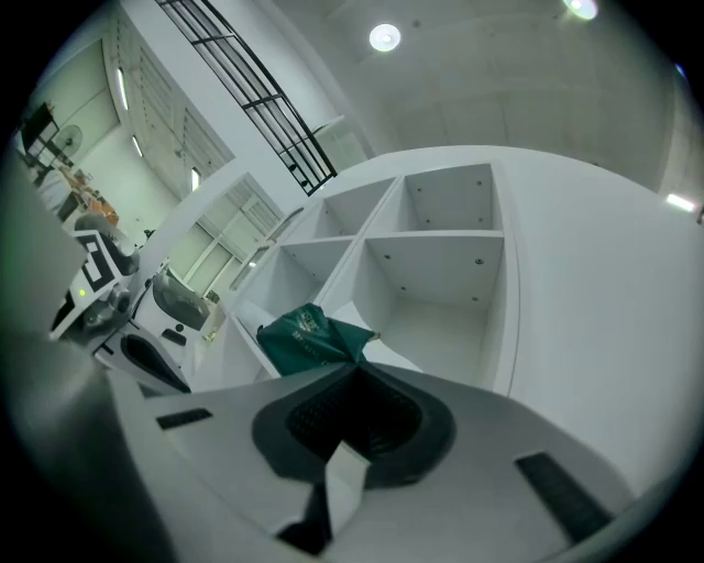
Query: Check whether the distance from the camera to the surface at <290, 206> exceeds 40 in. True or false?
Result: True
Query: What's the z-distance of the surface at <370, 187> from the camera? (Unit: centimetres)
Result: The depth is 57.9 cm.
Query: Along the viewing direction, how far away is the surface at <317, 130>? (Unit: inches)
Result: Somewhere near 101.5 in.
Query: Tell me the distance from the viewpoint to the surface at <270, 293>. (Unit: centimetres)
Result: About 59.8 cm.
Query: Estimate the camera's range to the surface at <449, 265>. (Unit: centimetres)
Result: 28.9 cm.
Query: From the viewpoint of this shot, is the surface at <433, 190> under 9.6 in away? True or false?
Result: False
